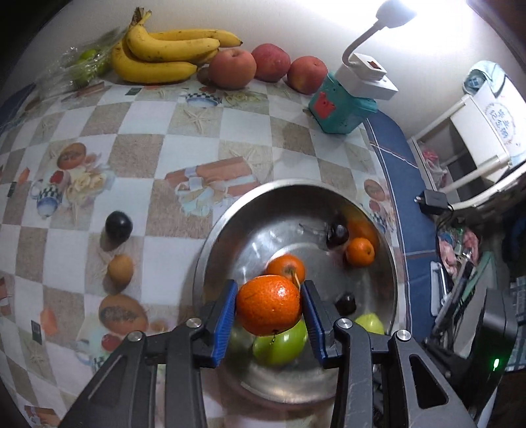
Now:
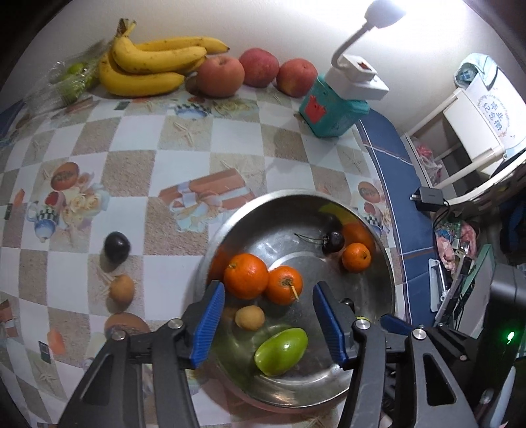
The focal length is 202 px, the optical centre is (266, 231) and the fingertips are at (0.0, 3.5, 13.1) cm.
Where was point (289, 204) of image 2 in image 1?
[295, 194]
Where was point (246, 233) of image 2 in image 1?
[250, 220]
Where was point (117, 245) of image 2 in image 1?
[120, 224]
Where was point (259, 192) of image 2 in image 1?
[266, 180]
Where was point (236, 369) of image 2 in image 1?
[233, 360]
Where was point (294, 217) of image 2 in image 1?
[299, 207]
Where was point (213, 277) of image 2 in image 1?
[215, 262]
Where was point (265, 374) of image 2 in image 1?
[262, 367]
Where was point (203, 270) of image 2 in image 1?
[204, 254]
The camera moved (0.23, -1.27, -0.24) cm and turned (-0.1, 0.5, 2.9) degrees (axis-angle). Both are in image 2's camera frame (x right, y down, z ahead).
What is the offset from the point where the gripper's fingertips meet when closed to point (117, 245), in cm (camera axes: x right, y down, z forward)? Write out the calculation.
Match in image 1: (120, 224)
Lens distortion: too large to triangulate
Depth by eye ≈ 14.4 cm
Right of the camera ≈ -13.2 cm
Down from the camera ≈ 1.2 cm
Offset = (right, down, depth) - fingertips = (-13.2, 1.2, 14.4) - (0.0, 3.5, 13.1) = (-13.2, -2.3, 1.3) cm
Would the fingertips close on that exact spot? no
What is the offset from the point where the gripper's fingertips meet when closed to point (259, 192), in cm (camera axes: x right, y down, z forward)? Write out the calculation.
Match in image 1: (266, 180)
Lens distortion: small
Without the rotation = (266, 180) rotated by (0.1, -0.5, -2.9) degrees = (262, 180)
Shift in y = 180 - 192 = -12 px
Pixels from centre = 180 - 231 = -51 px
Depth = (focal length * move down - pixels from centre * move ahead) / shift = (202 * (-1.27) - (-51) * (-0.24)) / (-12) = (-256.54 - 12.24) / (-12) = -268.78 / (-12) = 22.4 cm
Right of the camera = (x - centre x) * depth / focal length = (259 - 266) * 22.4 / 202 = -0.8 cm
Down from the camera = (y - centre y) * depth / focal length = (192 - 231) * 22.4 / 202 = -4.3 cm
Offset = (right, down, depth) - fingertips = (-0.8, -4.3, 22.4) - (0.0, 3.5, 13.1) = (-0.8, -7.8, 9.3) cm
Would the fingertips close on that exact spot? no
